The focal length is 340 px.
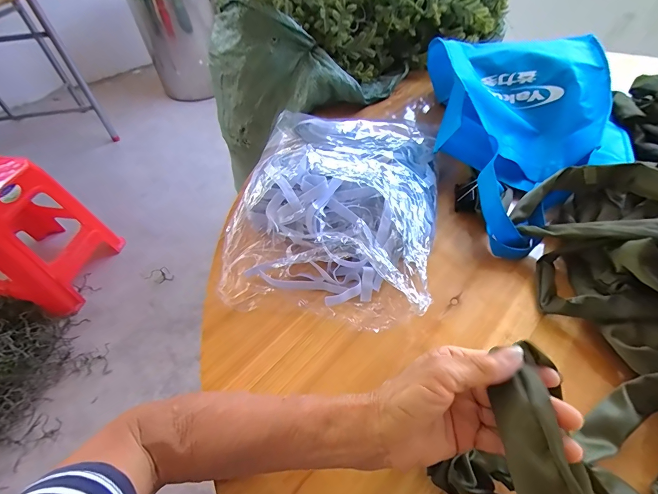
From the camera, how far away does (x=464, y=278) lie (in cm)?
40.5

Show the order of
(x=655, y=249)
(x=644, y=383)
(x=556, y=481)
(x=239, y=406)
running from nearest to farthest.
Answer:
(x=556, y=481) → (x=239, y=406) → (x=644, y=383) → (x=655, y=249)

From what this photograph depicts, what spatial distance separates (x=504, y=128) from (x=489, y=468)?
1.407 feet

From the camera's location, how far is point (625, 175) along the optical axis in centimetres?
40.7

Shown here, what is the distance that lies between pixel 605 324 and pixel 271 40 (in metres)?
0.652

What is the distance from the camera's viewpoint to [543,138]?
1.709 feet

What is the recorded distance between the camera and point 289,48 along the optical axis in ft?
2.035

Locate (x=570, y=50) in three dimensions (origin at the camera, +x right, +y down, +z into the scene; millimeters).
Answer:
(396, -322, 551)

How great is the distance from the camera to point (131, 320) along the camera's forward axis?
4.088 ft

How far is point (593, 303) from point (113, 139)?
244.1 cm

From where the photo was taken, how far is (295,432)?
9.34 inches

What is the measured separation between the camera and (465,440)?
0.232m

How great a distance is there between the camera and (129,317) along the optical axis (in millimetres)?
1252

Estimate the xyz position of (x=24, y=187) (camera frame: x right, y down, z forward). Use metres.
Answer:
(-1.069, -0.208, 1.182)

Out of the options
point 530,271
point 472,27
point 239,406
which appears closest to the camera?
point 239,406

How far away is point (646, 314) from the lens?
0.328 m

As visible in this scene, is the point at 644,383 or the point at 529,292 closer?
the point at 644,383

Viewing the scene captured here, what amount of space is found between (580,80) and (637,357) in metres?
0.416

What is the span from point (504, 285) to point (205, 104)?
223.3 cm

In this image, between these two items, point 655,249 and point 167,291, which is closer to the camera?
point 655,249

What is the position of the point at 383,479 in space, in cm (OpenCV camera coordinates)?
(4.6, 19.6, 28.4)

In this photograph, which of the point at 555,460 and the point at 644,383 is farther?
the point at 644,383

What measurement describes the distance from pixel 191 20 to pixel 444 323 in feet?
7.522
